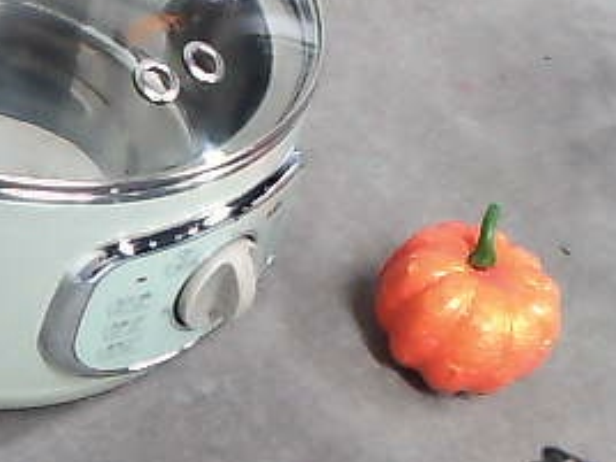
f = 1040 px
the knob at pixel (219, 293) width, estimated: 3.5 cm.
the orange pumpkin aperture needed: 7.9 cm.
